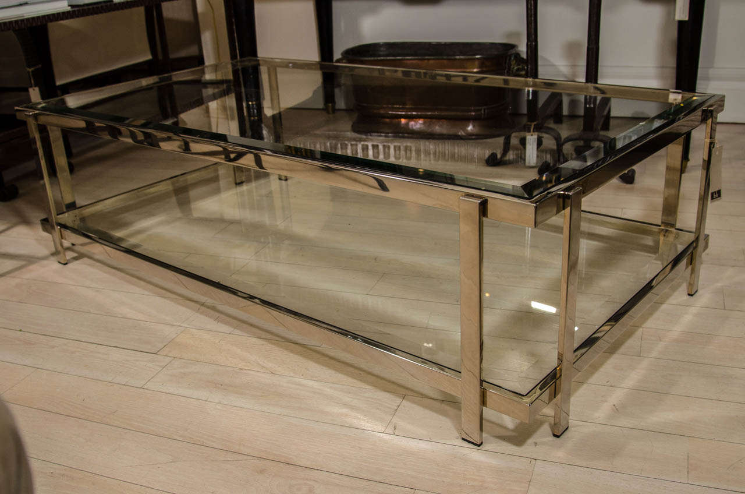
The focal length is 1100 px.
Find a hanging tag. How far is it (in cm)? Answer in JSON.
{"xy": [716, 173], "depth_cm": 242.3}
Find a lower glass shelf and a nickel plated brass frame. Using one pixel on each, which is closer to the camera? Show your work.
Lower glass shelf: pixel (385, 263), depth: about 272.3 cm
Nickel plated brass frame: pixel (419, 194), depth: about 200.3 cm
Compare the depths: 200.3 < 272.3
Closer: nickel plated brass frame
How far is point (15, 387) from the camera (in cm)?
235.8
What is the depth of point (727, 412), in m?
2.138
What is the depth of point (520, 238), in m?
2.785
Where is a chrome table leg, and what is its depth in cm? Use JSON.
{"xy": [470, 318], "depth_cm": 201.6}
